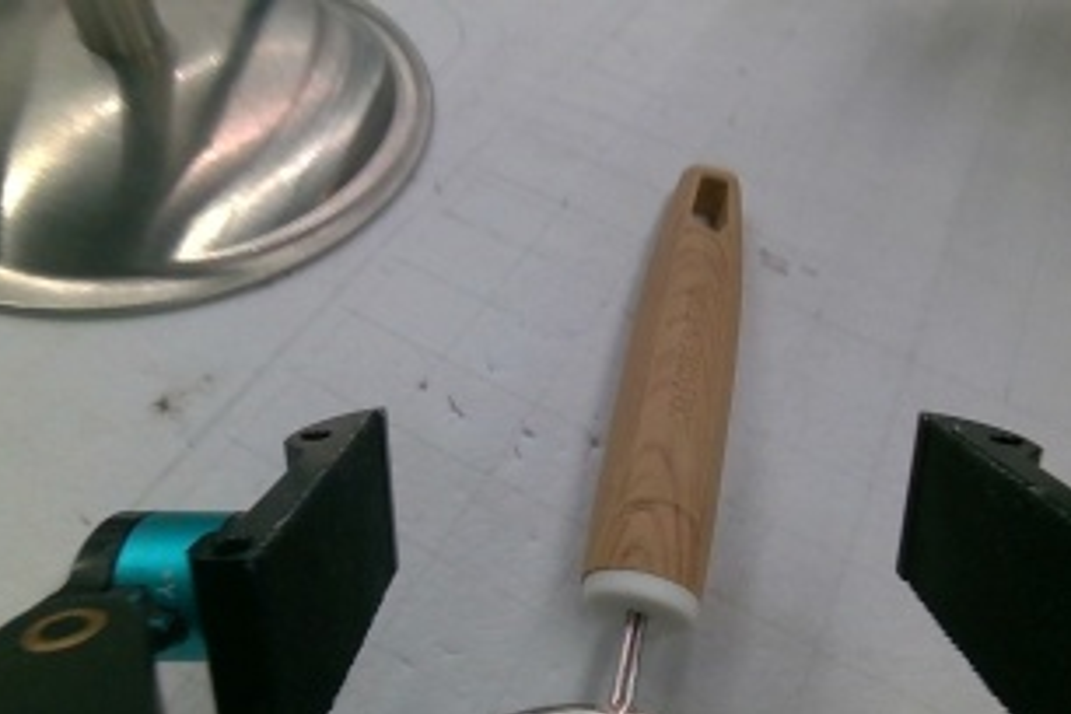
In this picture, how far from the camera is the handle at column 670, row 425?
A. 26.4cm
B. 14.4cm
B
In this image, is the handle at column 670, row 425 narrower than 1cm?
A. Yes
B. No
B
